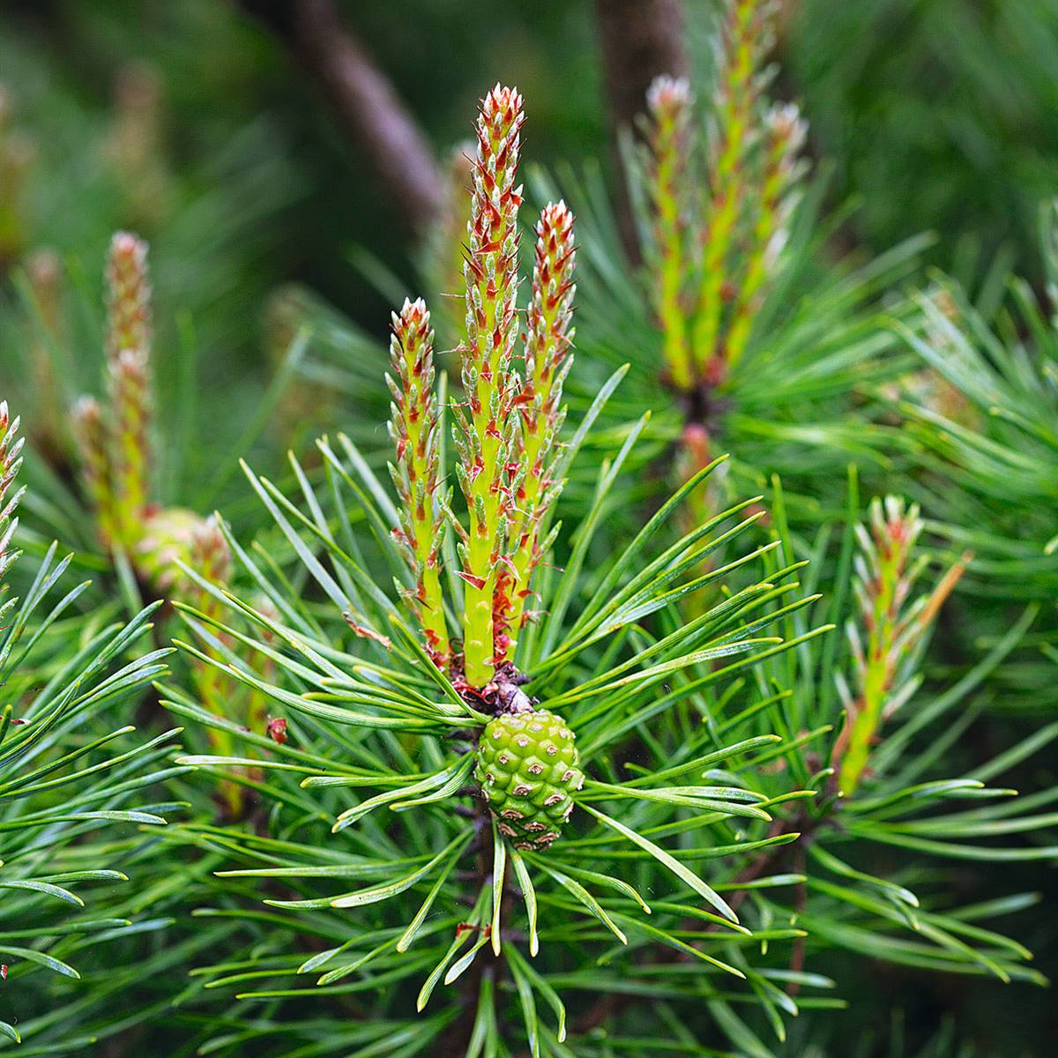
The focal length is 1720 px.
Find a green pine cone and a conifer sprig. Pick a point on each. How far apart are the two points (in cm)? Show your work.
Green pine cone: at (528, 776), depth ≈ 33.4 cm
Conifer sprig: at (490, 372), depth ≈ 32.6 cm
Offset in the image plane ≈ 7.8 cm
Depth offset = 33.4 − 32.6 = 0.8 cm
Straight-line distance = √(offset in the image plane² + depth offset²) = √(7.8² + 0.8²) = 7.8 cm
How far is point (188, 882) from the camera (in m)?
0.39
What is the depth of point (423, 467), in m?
0.34
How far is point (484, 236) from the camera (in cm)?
31.9
